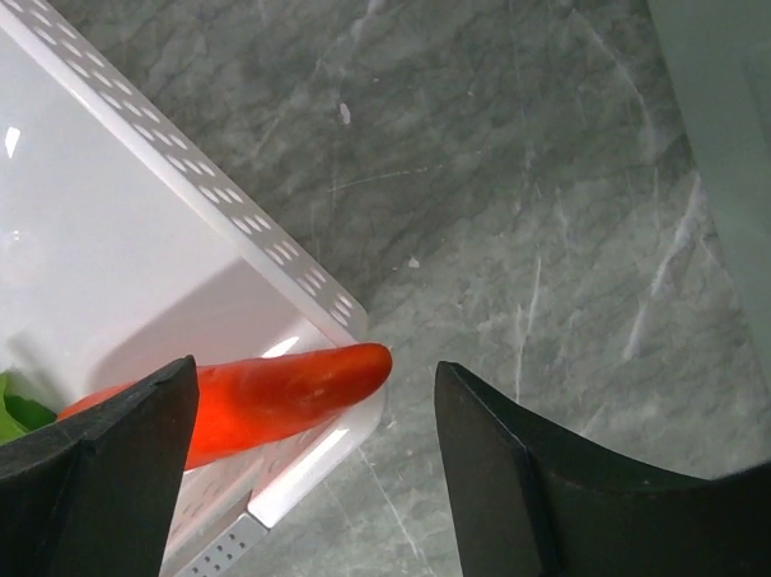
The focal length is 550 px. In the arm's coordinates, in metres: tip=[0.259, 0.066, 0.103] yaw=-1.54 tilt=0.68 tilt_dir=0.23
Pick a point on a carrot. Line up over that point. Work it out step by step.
Carrot: at (272, 394)
Spot straight below the gripper: (316, 371)
Error right in the image ≈ -0.013 m
Error up in the image ≈ -0.009 m
Image right, in the arm's axes = (cos(yaw), sin(yaw)) = (cos(-1.54), sin(-1.54)) = (0.031, -1.000)
Image up, in the arm's axes = (-sin(yaw), cos(yaw)) = (1.000, 0.031)
Move = error right · image right + error up · image up = -0.013 · (0.031, -1.000) + (-0.009) · (1.000, 0.031) = (-0.009, 0.013) m
Target = tip + move = (0.259, 0.066) + (-0.009, 0.013) = (0.250, 0.079) m
Length of the move = √((-0.009)² + 0.013²) = 0.016 m
Lined up to begin with (within 0.02 m)? 0.016 < 0.02, so yes
